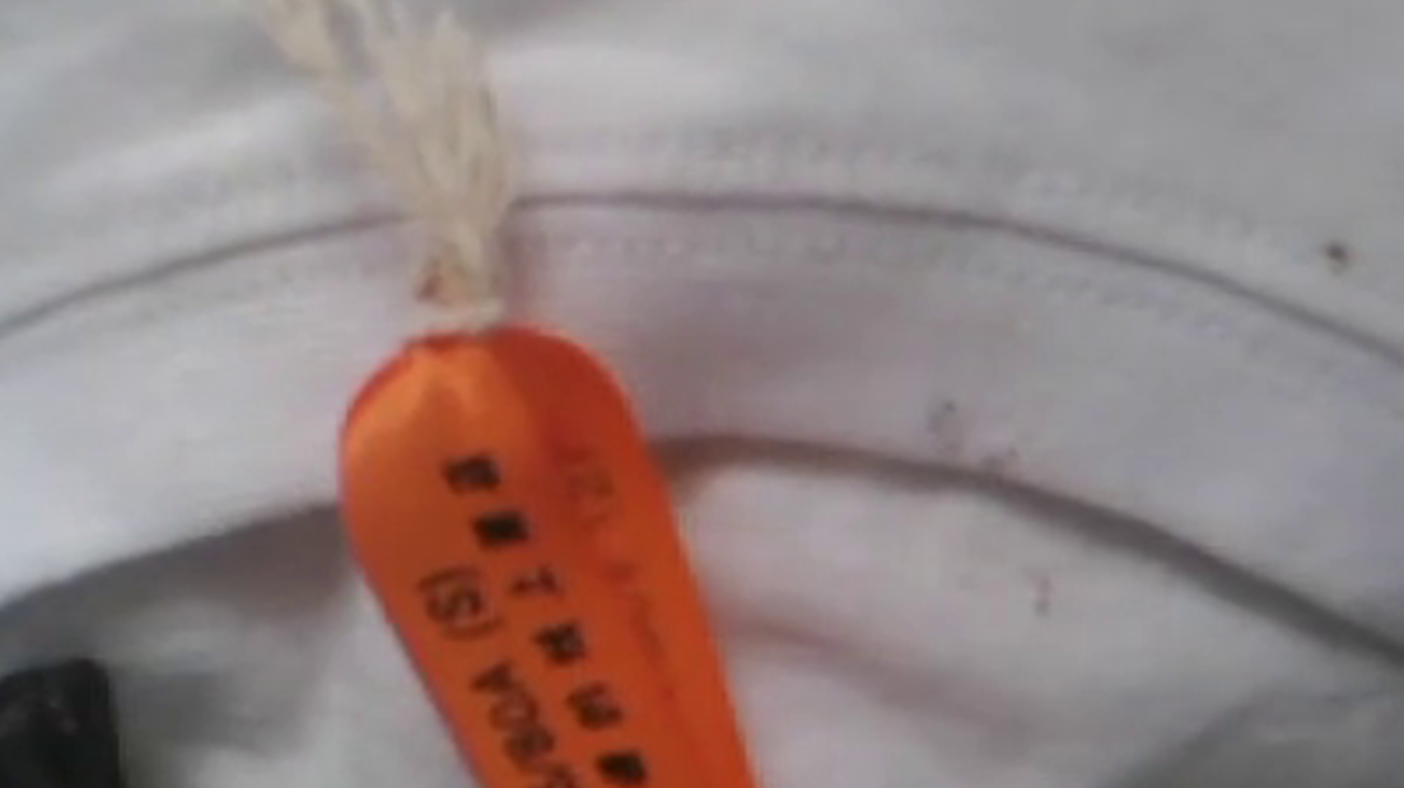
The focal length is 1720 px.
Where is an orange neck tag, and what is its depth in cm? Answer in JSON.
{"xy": [509, 513], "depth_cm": 10.2}
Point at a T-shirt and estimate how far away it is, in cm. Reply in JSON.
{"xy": [1199, 85], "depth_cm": 11.0}
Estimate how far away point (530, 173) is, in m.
0.113
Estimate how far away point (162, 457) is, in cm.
12.0
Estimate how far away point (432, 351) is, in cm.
10.0
